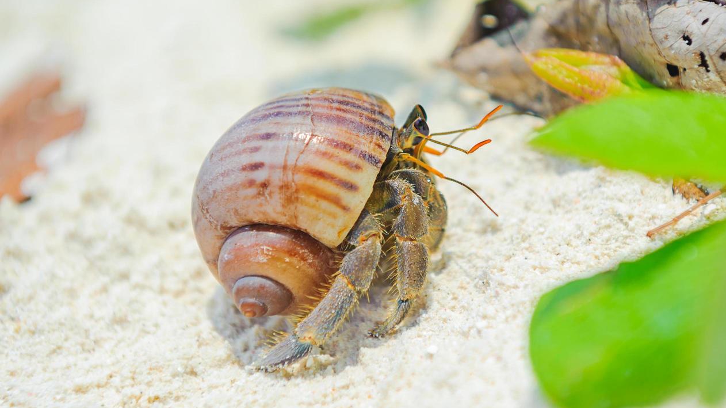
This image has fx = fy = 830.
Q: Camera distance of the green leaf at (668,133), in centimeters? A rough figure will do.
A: 8 centimeters.
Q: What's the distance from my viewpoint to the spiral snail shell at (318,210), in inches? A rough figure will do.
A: 4 inches.
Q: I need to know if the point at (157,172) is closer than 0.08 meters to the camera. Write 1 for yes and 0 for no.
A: 0
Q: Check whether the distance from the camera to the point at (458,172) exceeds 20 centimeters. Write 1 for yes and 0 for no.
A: 0
